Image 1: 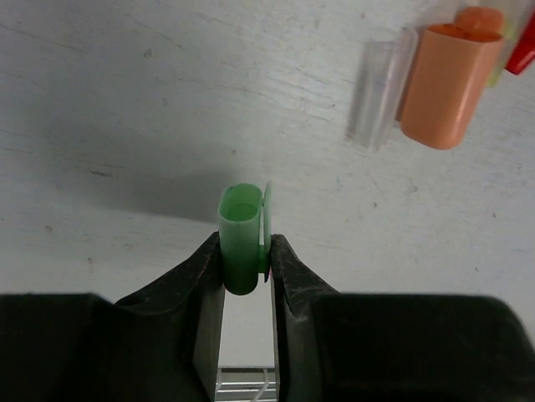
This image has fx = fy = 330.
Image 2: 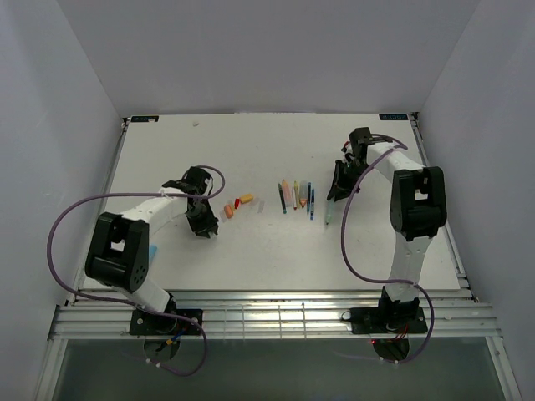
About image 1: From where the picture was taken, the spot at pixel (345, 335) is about 33 millimeters away.
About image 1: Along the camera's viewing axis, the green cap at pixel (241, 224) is 118 millimeters out.
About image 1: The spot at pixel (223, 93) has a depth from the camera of 117 millimeters.
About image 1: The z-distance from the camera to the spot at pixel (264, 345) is 258 millimeters.
